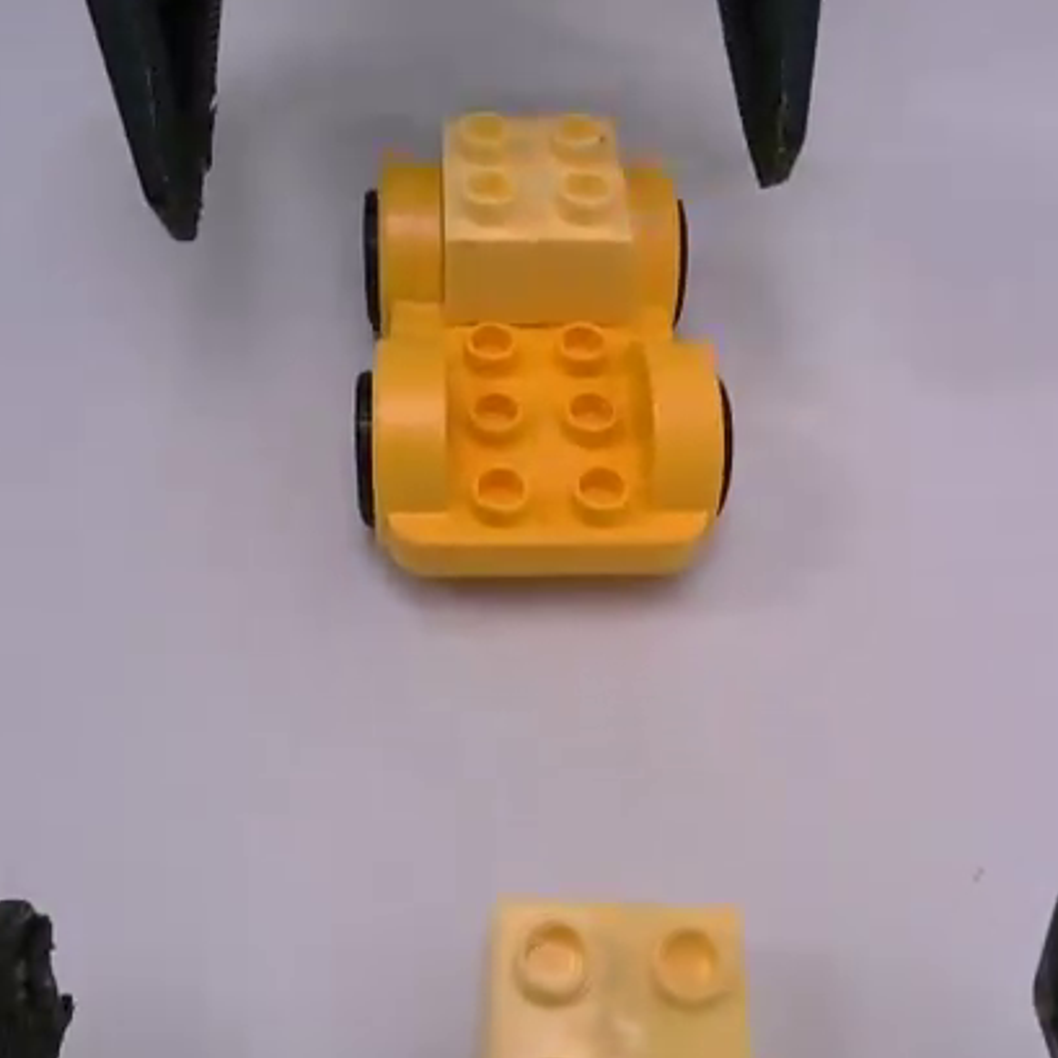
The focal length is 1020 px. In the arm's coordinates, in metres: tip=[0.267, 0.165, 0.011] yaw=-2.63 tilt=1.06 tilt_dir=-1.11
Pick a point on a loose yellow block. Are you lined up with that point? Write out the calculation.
Loose yellow block: pixel (616, 1054)
Going straight down, the gripper lands at: (525, 1021)
Error right in the picture: about 0.011 m
Error up in the picture: about -0.004 m
Picture right, in the arm's axes = (cos(yaw), sin(yaw)) = (cos(-2.63), sin(-2.63)) = (-0.872, -0.490)
Picture up, in the arm's axes = (-sin(yaw), cos(yaw)) = (0.490, -0.872)
Move = error right * picture right + error up * picture up = 0.011 * (-0.872, -0.490) + (-0.004) * (0.490, -0.872) = (-0.012, -0.002) m
Goal = tip + move = (0.267, 0.165) + (-0.012, -0.002) = (0.255, 0.163) m
Distance to move = sqrt((-0.012)^2 + (-0.002)^2) = 0.012 m
Lined up (within 0.02 m)? 0.012 < 0.02, so yes
